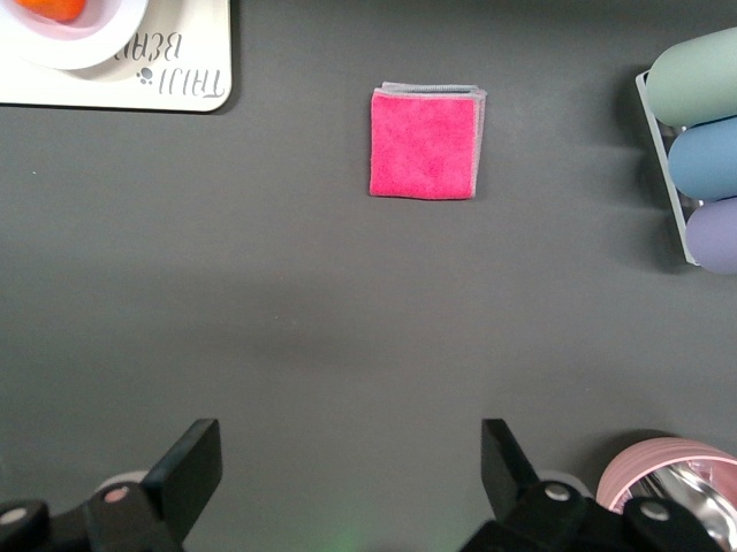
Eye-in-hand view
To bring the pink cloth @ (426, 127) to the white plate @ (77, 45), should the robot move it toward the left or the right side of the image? Left
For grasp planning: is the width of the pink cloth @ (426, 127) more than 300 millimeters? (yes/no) No
